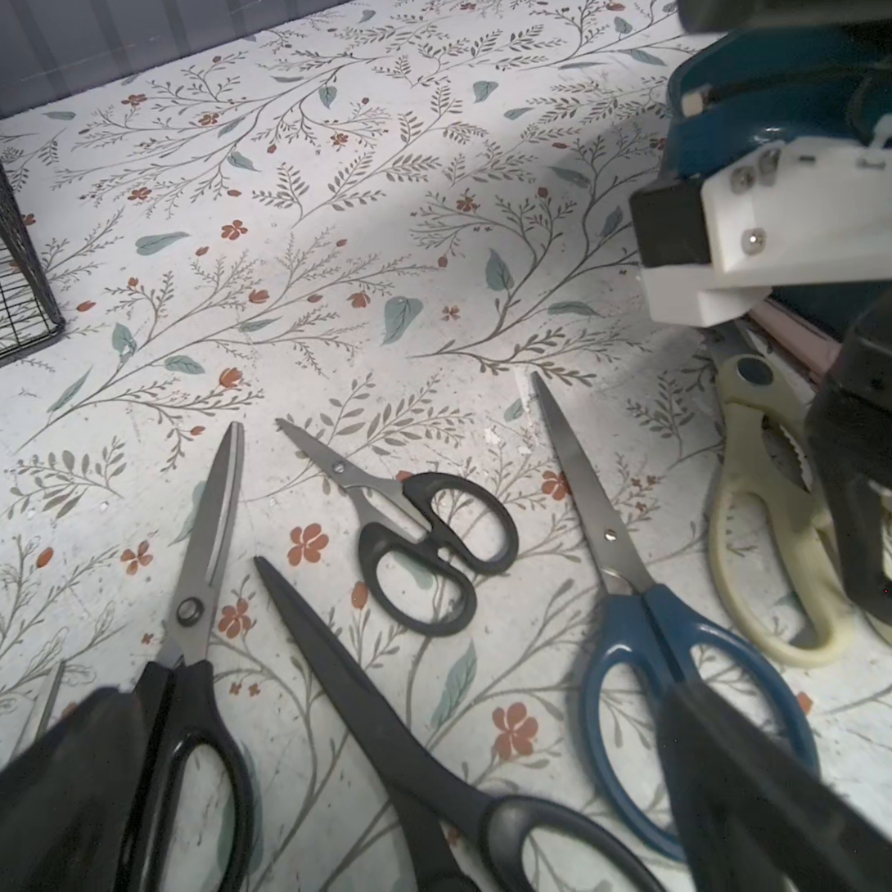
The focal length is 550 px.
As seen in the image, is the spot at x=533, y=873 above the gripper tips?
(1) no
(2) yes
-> (1)
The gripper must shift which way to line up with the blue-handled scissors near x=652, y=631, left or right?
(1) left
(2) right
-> (2)
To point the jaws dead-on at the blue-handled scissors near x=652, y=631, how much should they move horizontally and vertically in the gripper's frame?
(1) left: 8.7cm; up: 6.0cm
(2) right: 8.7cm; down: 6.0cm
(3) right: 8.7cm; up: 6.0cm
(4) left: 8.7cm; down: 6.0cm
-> (2)
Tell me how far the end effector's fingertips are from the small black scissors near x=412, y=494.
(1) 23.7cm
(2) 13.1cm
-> (2)
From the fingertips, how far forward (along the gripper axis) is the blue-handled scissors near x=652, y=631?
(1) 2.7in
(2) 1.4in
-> (1)
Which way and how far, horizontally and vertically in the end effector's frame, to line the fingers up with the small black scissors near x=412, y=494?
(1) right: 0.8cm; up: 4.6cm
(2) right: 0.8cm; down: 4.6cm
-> (2)
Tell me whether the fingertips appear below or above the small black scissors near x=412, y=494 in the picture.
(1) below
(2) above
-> (1)
